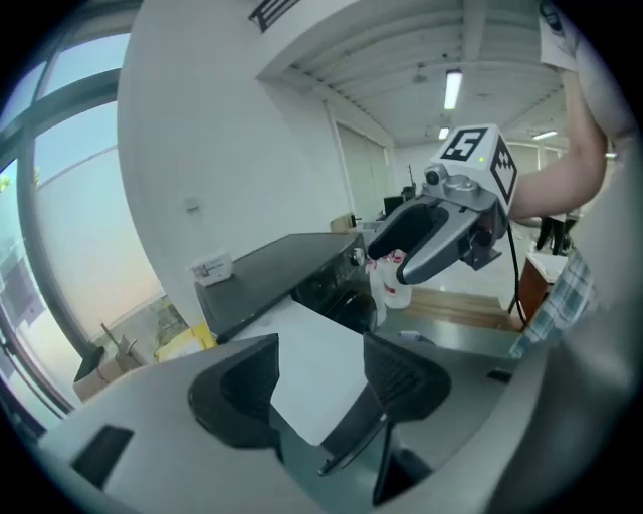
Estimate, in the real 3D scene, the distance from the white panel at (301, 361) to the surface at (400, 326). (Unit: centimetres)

125.9 centimetres

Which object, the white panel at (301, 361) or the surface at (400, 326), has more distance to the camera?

the surface at (400, 326)

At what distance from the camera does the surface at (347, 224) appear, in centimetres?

213.8 centimetres

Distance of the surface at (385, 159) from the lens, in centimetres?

427.6 centimetres

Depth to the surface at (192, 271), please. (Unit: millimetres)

454 millimetres

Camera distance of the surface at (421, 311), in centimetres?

124.6 centimetres

